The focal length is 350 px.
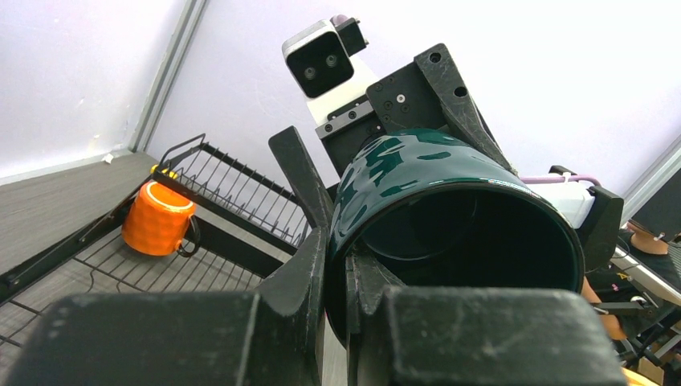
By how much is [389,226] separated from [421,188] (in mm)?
80

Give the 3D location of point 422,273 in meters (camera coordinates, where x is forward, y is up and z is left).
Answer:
(0.178, -0.041, -0.042)

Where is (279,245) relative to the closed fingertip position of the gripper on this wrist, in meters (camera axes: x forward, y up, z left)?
(0.423, -0.067, 0.097)

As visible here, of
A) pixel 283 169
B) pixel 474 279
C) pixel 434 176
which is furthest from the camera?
pixel 283 169

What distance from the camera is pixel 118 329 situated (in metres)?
0.031

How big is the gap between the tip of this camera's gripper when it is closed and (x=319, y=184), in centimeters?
7.6

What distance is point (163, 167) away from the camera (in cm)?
56.3

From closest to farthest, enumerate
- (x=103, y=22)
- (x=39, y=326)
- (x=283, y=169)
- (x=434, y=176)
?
(x=39, y=326) → (x=434, y=176) → (x=283, y=169) → (x=103, y=22)

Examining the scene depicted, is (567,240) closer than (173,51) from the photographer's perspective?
Yes

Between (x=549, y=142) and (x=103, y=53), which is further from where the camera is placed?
(x=549, y=142)

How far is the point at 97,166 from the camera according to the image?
2.236ft

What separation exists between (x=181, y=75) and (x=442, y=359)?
899 millimetres

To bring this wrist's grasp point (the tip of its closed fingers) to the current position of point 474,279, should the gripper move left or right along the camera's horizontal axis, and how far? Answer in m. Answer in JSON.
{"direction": "right", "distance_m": 0.067}

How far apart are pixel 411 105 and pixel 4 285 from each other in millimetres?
433

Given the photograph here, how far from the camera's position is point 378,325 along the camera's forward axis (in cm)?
4.3

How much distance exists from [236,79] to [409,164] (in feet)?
2.473

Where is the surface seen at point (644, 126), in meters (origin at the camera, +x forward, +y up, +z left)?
(0.743, 0.145, -0.658)

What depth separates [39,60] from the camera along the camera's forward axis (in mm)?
503

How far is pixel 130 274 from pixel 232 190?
0.399m

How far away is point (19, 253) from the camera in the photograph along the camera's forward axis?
0.443 m

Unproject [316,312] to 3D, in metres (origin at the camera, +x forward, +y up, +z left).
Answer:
(0.087, -0.030, 0.006)

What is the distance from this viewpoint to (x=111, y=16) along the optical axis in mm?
574

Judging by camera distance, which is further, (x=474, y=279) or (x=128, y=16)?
(x=128, y=16)

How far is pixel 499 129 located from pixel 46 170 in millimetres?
889

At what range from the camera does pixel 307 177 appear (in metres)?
0.226

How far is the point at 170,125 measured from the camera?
0.833 meters

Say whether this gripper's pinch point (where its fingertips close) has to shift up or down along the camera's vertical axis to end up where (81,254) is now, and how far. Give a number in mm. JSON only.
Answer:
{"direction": "down", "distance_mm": 64}
